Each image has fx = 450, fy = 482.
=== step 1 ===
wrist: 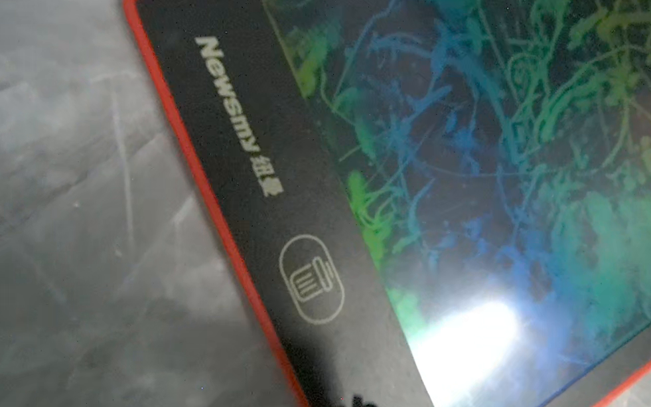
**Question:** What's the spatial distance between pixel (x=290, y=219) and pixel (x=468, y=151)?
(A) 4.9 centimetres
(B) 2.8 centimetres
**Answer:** A

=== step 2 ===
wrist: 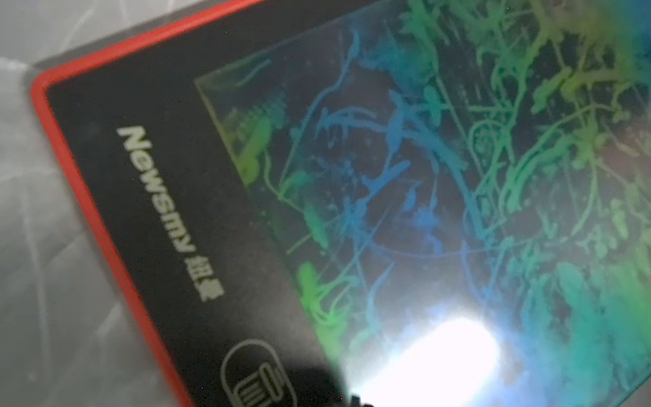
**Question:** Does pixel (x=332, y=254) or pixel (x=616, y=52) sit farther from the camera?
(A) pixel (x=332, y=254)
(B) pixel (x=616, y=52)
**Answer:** B

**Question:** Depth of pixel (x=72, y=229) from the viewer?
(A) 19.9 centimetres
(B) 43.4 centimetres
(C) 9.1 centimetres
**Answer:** C

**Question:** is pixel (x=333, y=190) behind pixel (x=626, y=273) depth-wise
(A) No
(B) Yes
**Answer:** A

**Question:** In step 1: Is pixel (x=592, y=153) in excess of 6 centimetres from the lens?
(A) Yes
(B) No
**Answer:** A

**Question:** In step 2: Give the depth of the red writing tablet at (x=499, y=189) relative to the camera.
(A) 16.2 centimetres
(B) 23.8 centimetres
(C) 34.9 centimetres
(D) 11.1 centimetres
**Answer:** D

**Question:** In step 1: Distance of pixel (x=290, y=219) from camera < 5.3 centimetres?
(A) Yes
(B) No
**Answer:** B

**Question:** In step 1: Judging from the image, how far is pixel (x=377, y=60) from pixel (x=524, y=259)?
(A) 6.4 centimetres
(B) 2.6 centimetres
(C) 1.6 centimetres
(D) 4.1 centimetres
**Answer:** A

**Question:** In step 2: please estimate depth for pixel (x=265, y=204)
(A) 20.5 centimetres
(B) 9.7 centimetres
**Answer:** B

